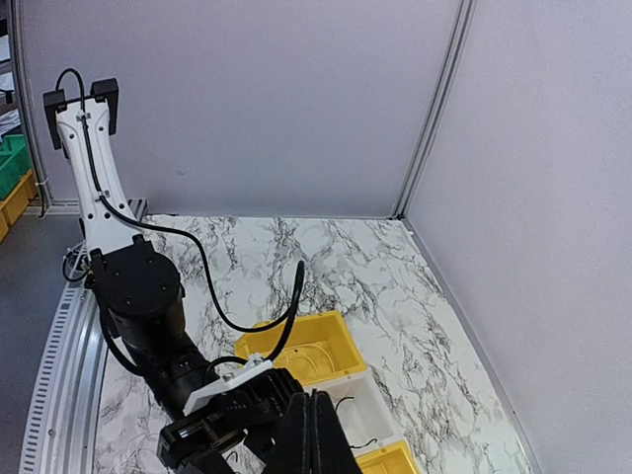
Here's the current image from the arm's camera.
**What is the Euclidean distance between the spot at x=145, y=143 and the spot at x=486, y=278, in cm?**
83.8

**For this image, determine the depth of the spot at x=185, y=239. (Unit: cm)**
74.8

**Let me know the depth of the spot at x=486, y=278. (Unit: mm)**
650

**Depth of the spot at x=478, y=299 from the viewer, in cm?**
66.9

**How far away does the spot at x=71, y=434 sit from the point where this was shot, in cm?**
36.4

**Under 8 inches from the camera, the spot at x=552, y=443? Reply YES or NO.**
NO

